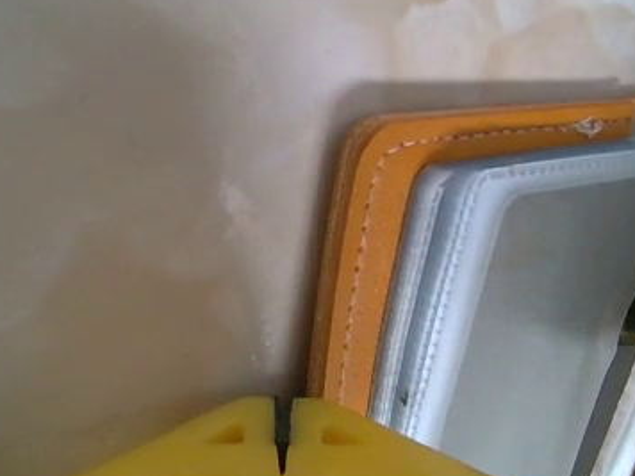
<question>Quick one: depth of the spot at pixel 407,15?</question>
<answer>It's about 8.4 centimeters away.</answer>
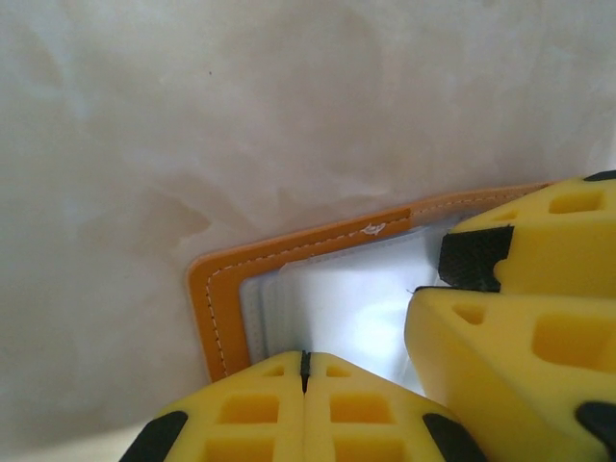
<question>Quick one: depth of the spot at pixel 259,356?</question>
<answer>It's about 9.3 centimeters away.</answer>
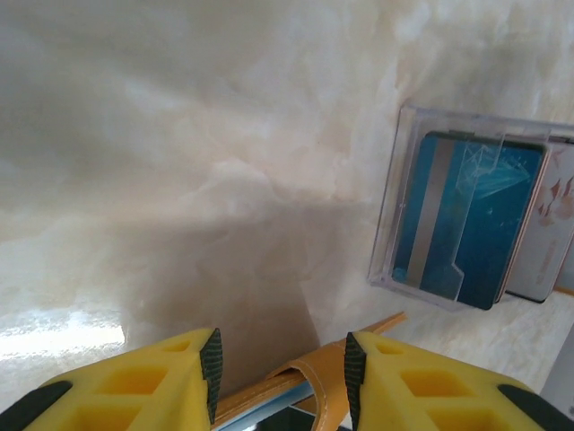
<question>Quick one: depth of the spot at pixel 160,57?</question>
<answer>It's about 11.3 centimeters away.</answer>
